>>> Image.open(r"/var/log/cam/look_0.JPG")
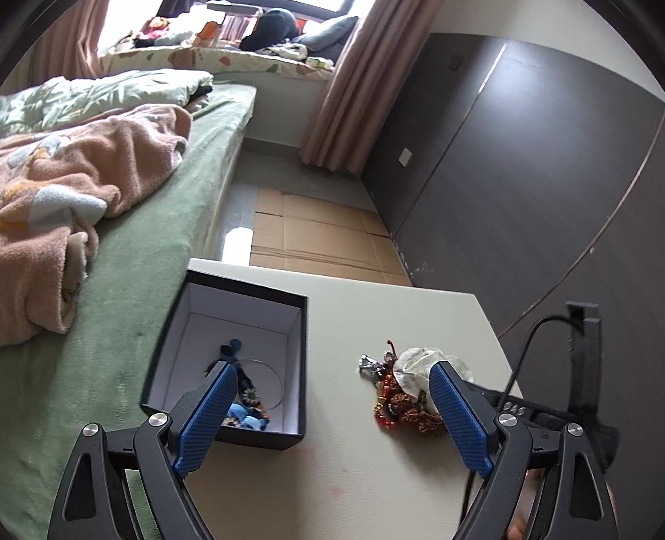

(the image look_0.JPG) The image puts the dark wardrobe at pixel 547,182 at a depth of 57.1 cm.
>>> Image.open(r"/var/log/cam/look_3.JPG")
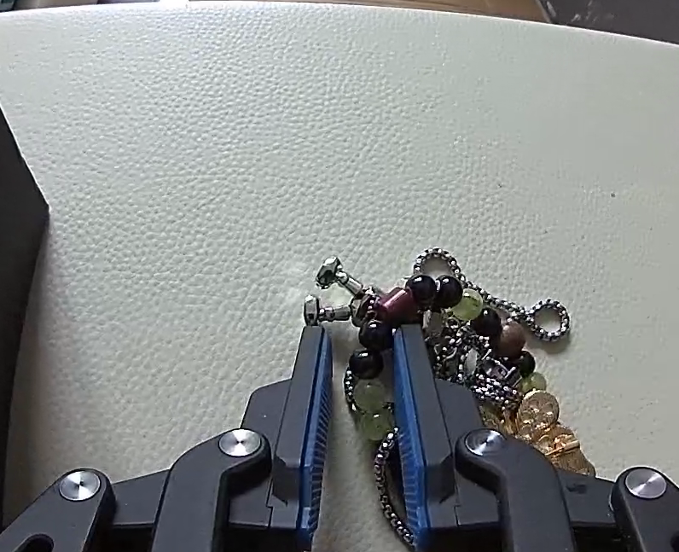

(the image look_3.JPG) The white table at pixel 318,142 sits 15.5 cm from the camera.
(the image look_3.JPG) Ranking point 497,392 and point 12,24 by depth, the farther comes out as point 12,24.
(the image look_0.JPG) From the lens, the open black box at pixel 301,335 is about 19.7 cm away.
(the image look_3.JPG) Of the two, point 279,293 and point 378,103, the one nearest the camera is point 279,293.
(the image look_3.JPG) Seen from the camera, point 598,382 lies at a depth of 14.2 cm.
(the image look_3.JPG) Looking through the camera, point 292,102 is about 15.9 cm away.
